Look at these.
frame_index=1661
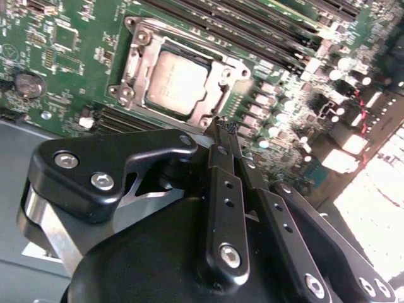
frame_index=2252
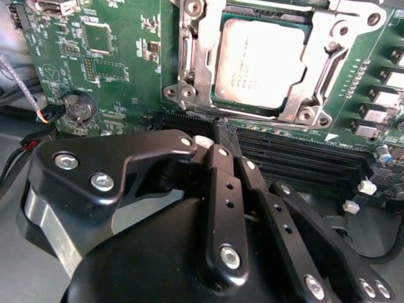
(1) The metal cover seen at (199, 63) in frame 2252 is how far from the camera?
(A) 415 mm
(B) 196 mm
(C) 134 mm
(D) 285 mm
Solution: (C) 134 mm
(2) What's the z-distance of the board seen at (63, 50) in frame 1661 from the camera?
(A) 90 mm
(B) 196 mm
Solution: (B) 196 mm
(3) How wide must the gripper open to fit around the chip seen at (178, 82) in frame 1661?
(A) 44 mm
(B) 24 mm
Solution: (A) 44 mm
